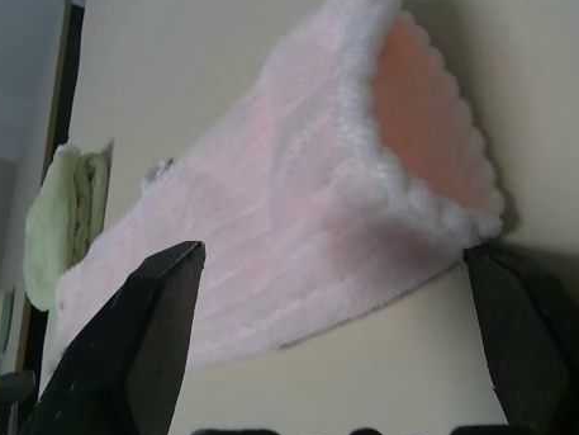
Input: Looking at this photo, what's the depth of the point at (535, 50)?
Output: 14.1 cm.
Input: Looking at this photo, what's the depth of the point at (389, 97)?
Output: 14.0 cm.
Input: Looking at this photo, what's the depth of the point at (243, 67)?
Output: 30.5 cm.
Input: Looking at this photo, what's the depth of the point at (468, 351)?
Output: 14.3 cm.
Input: Looking at this photo, what's the depth of the point at (204, 308)?
Output: 24.1 cm.
